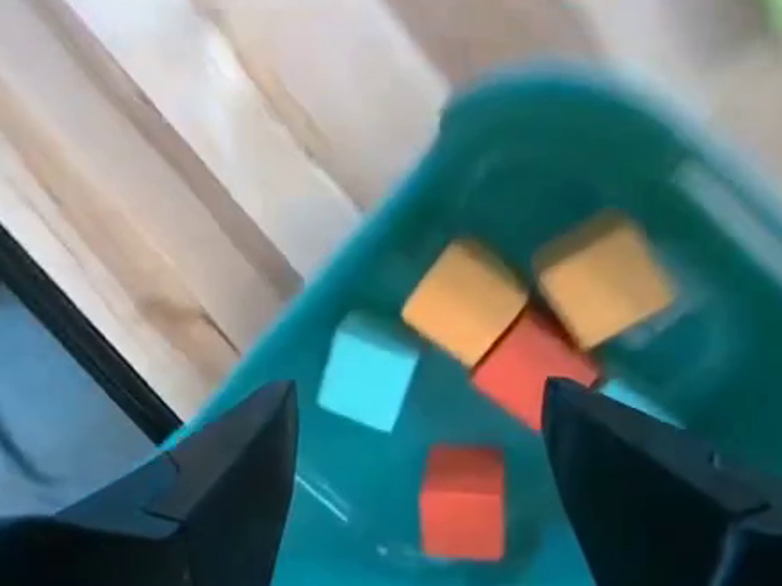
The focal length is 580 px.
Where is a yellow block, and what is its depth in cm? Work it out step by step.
Position in the image: (465, 301)
Opposite edges: (435, 342), (497, 259)
Size in pixels = √((497 - 435)² + (342 - 259)²) = 104 px
Actual size ≈ 3.1 cm
Depth = focal length × actual size / size in pixels = 580 × 3.1 / 104 = 17.3 cm
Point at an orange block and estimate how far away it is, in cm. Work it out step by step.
Position in the image: (462, 490)
Opposite edges: (462, 447), (462, 558)
Size in pixels = 558 - 447 = 111 px
Actual size ≈ 4.0 cm
Depth = focal length × actual size / size in pixels = 580 × 4.0 / 111 = 20.9 cm
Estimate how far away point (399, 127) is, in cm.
19.6
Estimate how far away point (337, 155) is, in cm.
20.4
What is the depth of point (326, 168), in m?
0.21
